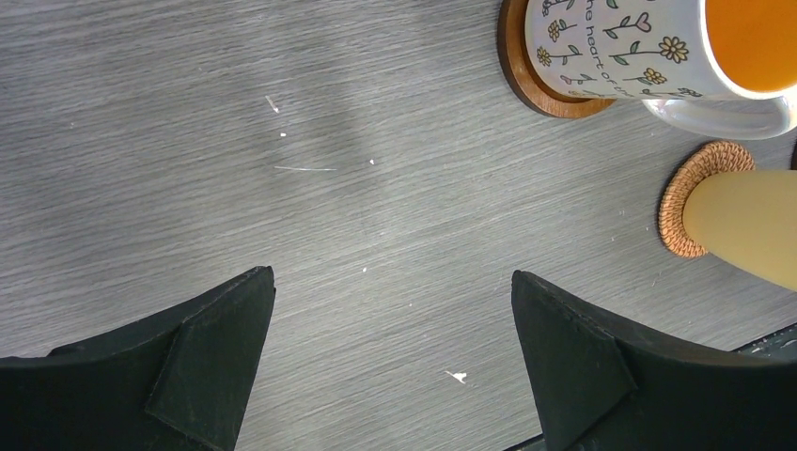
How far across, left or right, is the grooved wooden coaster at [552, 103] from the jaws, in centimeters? With respect to the gripper tips, the lateral displacement of the grooved wooden coaster at [552, 103] is 10.4cm to the right.
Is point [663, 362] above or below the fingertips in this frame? In the frame, point [663, 362] is below the fingertips.
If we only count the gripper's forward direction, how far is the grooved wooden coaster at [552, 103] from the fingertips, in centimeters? Measured along the approach axis, the fingertips are short of the grooved wooden coaster at [552, 103] by 15.1cm.
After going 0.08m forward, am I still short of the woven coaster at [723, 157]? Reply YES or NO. YES
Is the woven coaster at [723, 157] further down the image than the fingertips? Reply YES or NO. NO.
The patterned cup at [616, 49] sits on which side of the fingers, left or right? Relative to the end effector, the patterned cup at [616, 49] falls on the right.
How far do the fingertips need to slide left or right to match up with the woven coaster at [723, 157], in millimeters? Laterally, the woven coaster at [723, 157] lies away from the gripper tips by 267mm to the right.
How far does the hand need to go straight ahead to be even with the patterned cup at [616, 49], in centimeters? Along where the gripper points, the separation between its tips and the patterned cup at [616, 49] is 9.8cm.
